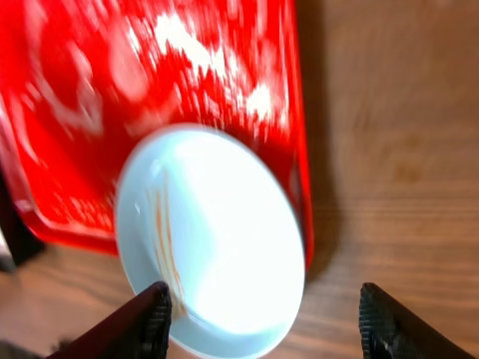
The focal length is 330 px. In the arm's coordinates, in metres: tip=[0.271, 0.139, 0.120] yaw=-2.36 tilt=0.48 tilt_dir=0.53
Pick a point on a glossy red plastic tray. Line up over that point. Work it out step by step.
Glossy red plastic tray: pixel (38, 150)
Where the gripper would land: (358, 177)
Error right in the image: about -0.356 m
Error up in the image: about -0.020 m (as if seen from straight overhead; perspective puts the point's pixel above the landing spot)
Image right, in the arm's axes = (cos(yaw), sin(yaw)) = (cos(-2.36), sin(-2.36)) = (-0.710, -0.704)
Image up, in the arm's axes = (-sin(yaw), cos(yaw)) = (0.704, -0.710)
Move = error right * image right + error up * image up = -0.356 * (-0.710, -0.704) + (-0.020) * (0.704, -0.710) = (0.239, 0.265) m
Target = tip + move = (0.271, 0.139) + (0.239, 0.265) = (0.510, 0.404) m
Distance to move = sqrt(0.239^2 + 0.265^2) = 0.357 m
Lined up to begin with (within 0.02 m)? 0.357 >= 0.02, so no
